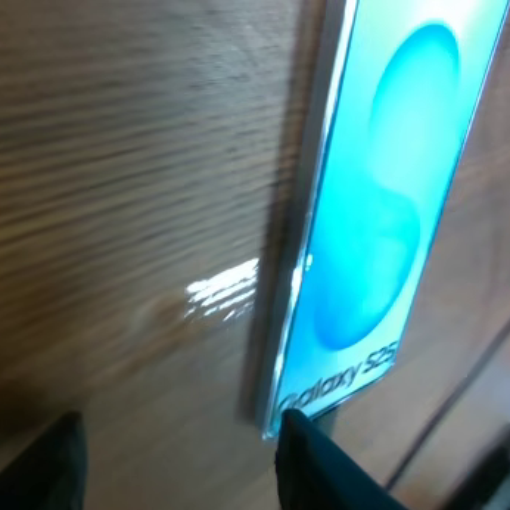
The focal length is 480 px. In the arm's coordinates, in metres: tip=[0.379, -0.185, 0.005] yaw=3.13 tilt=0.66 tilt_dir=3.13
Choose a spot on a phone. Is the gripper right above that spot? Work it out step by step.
Phone: at (409, 49)
Going straight down, the gripper lands at: (127, 384)
Error right in the picture ~ 0.071 m
Error up in the picture ~ 0.070 m
Picture right, in the arm's axes = (cos(yaw), sin(yaw)) = (cos(3.13), sin(3.13)) = (-1.000, 0.012)
Picture up, in the arm's axes = (-sin(yaw), cos(yaw)) = (-0.012, -1.000)
Move = error right * picture right + error up * picture up = 0.071 * (-1.000, 0.012) + 0.070 * (-0.012, -1.000) = (-0.072, -0.069) m
New position = tip + move = (0.379, -0.185) + (-0.072, -0.069) = (0.307, -0.254) m
Distance to move = sqrt((-0.072)**2 + (-0.069)**2) = 0.100 m
Lined up (within 0.02 m)? 0.100 >= 0.02, so no
